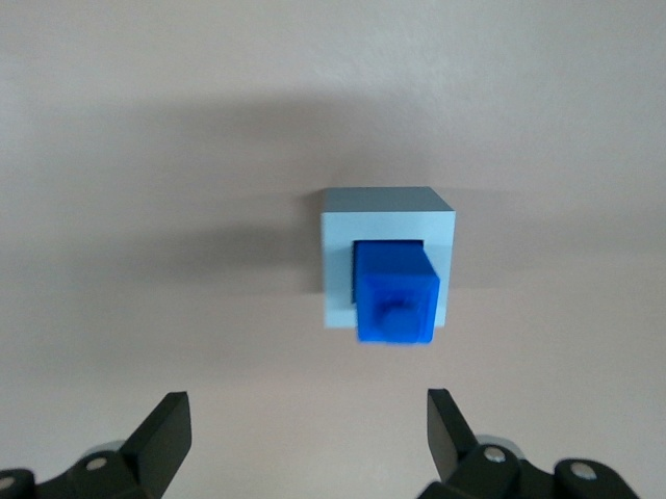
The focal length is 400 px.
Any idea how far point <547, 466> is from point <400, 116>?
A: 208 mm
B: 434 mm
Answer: B
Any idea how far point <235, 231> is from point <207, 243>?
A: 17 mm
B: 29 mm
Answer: B
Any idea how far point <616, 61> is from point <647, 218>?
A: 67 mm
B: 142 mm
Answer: B
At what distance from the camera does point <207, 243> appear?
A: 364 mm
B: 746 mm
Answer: A
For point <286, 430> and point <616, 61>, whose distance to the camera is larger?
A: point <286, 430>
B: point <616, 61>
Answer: A
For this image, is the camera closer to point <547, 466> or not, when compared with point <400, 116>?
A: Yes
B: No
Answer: B
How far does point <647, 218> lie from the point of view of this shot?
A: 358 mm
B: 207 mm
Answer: A
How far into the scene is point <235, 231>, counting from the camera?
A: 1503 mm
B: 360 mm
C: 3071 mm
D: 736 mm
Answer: B
